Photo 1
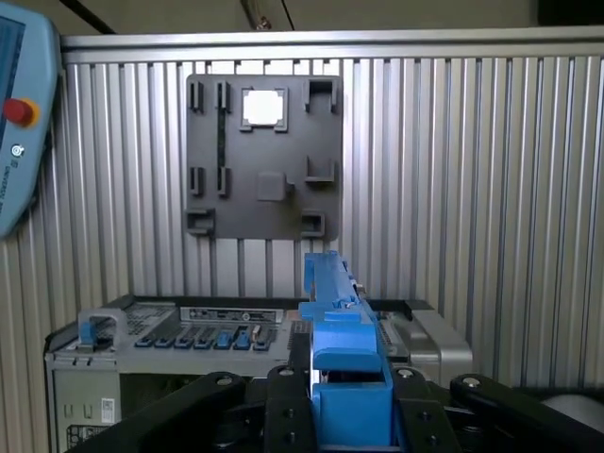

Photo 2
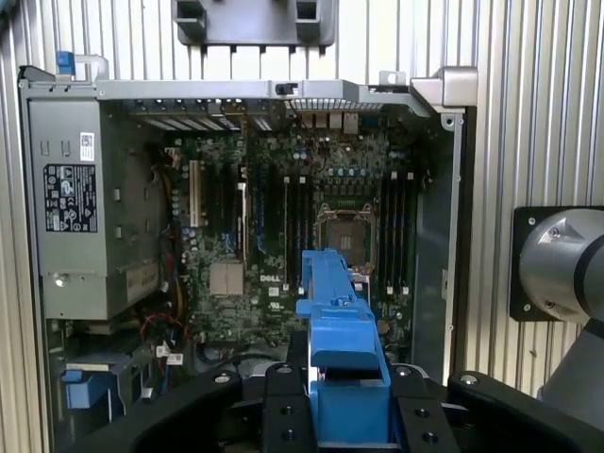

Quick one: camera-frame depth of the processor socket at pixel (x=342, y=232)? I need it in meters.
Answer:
0.494
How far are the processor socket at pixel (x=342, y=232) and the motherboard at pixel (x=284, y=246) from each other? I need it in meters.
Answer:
0.078
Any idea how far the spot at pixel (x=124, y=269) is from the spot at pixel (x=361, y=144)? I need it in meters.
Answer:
0.318
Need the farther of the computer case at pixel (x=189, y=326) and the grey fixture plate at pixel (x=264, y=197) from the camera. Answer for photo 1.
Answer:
computer case
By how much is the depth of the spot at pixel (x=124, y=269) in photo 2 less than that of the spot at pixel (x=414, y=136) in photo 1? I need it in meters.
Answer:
0.106
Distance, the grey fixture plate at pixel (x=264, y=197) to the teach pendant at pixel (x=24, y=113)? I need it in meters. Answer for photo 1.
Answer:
0.337
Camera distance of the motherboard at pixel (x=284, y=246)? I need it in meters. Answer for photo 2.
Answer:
0.498
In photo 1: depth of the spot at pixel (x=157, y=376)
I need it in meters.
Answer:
0.448
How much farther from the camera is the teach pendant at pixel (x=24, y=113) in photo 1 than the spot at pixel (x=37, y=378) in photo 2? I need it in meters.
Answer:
0.082
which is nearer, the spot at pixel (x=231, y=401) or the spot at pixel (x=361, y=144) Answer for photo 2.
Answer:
spot at pixel (x=231, y=401)
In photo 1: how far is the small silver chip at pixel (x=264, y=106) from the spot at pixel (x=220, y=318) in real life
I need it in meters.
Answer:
0.285
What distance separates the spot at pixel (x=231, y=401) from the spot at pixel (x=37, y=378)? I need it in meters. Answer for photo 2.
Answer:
0.374
